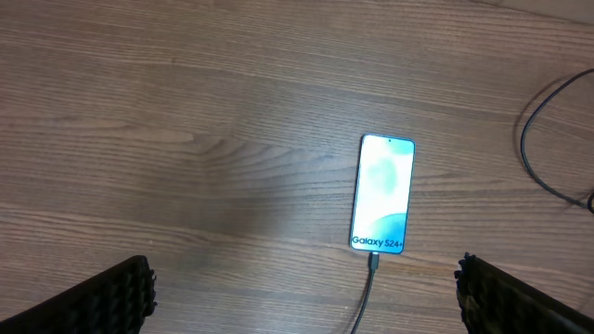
How wide is the phone, so I know how far to open the claw, in millimetres? Just the number.
=> 75
I'd like the real length of the phone, please. (Unit: millimetres) Just the number.
=> 158
The phone is how far from the camera, in millimetres? Just the number.
=> 412
